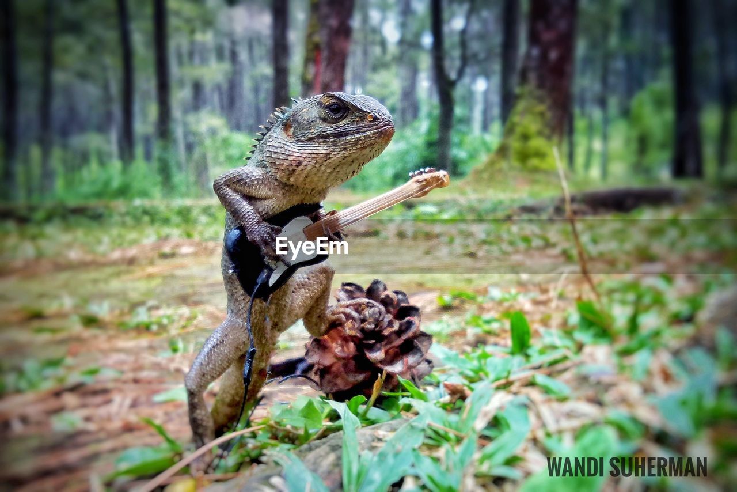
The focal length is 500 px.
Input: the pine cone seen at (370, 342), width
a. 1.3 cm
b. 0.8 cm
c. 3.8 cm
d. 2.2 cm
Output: c
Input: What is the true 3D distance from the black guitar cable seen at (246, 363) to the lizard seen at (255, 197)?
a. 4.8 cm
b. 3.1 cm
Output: a
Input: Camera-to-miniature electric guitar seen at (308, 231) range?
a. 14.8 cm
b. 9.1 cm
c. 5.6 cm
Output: a
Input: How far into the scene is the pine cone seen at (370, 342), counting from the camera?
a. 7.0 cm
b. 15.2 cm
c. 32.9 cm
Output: b
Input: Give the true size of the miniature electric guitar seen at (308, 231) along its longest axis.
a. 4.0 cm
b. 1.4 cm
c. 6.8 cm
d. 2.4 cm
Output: c
